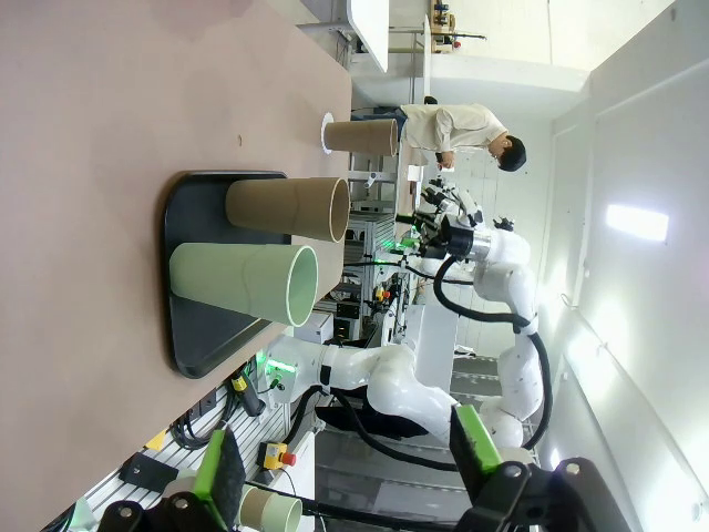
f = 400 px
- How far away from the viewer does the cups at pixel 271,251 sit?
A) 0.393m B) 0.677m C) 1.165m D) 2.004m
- A
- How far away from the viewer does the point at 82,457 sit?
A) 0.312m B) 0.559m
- A
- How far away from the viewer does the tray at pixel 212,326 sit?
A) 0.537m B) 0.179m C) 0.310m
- A
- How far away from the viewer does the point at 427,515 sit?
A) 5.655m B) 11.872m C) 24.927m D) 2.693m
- D
